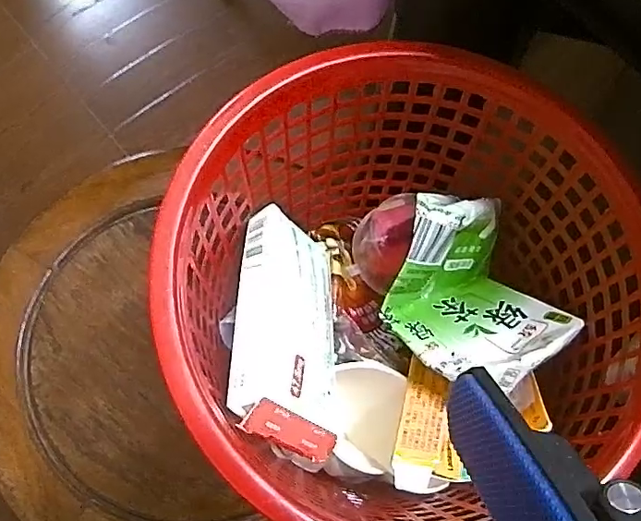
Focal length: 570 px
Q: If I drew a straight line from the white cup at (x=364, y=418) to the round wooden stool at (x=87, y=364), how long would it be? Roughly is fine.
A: 198 mm.
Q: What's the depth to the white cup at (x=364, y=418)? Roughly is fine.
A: 257 mm.
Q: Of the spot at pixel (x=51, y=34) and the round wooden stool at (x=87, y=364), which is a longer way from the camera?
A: The spot at pixel (x=51, y=34).
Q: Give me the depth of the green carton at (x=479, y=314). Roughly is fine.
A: 275 mm.
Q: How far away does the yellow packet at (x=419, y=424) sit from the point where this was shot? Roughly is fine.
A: 249 mm.
